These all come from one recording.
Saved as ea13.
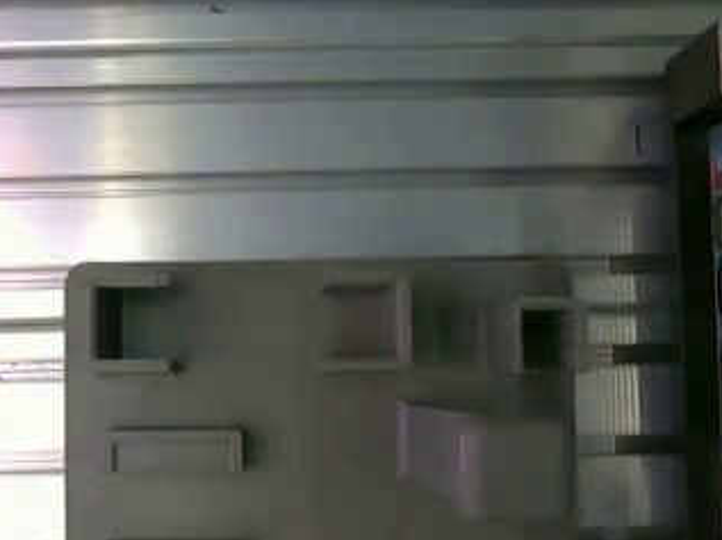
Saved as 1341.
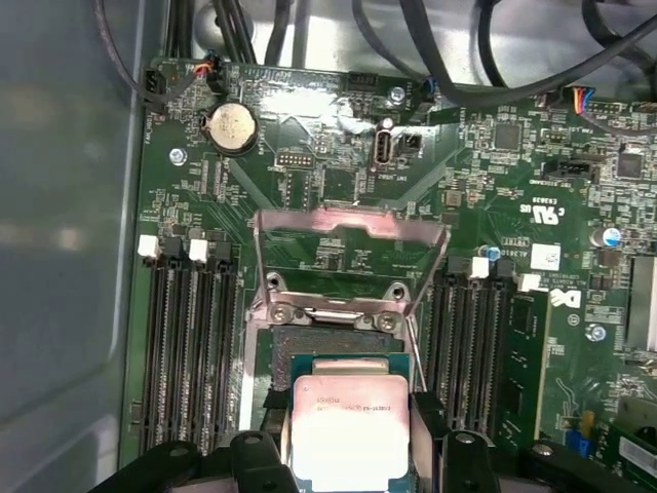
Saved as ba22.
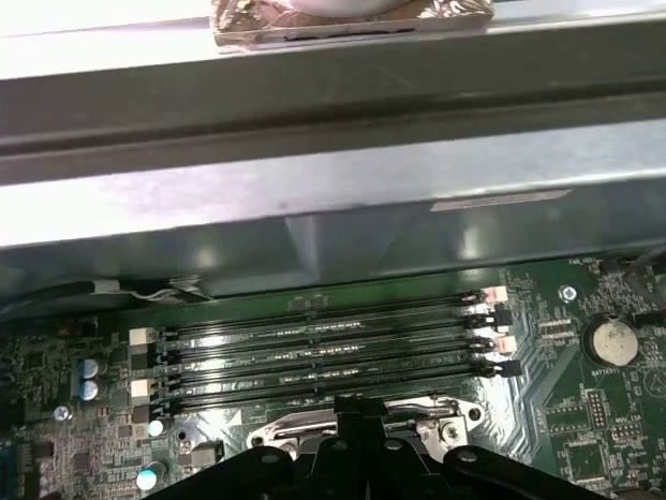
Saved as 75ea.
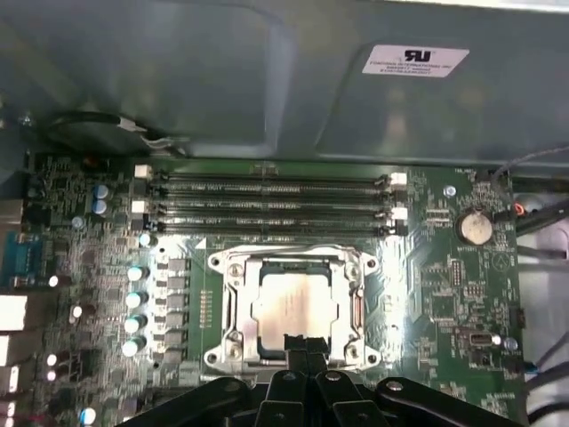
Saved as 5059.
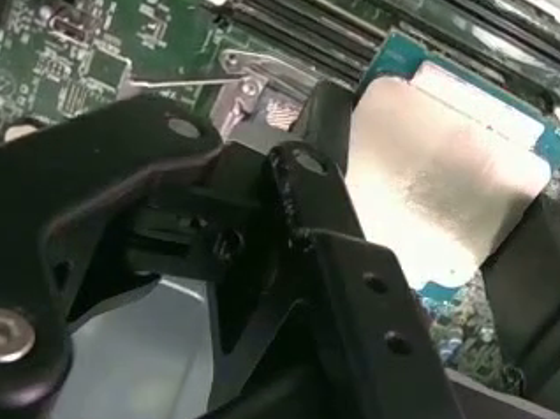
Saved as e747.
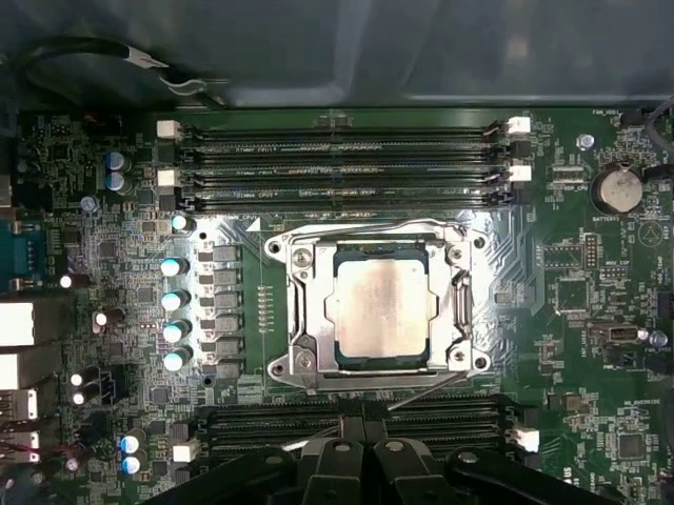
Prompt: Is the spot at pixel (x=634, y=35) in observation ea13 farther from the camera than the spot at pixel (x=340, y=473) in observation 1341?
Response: yes

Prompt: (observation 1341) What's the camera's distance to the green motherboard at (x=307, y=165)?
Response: 18.2 cm

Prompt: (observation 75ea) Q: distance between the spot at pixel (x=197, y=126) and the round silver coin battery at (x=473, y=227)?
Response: 17.7 cm

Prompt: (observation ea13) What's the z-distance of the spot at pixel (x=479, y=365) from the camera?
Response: 39.1 cm

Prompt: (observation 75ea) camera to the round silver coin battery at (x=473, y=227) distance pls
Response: 22.1 cm

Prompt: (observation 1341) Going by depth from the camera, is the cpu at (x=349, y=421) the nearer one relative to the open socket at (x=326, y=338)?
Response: yes

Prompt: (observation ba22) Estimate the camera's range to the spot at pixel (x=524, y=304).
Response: 19.6 cm

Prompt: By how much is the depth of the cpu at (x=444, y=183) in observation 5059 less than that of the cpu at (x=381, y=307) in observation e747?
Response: 4.7 cm

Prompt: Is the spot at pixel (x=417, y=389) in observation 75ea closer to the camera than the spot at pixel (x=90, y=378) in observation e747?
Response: yes

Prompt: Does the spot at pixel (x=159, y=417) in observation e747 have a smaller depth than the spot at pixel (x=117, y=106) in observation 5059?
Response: no

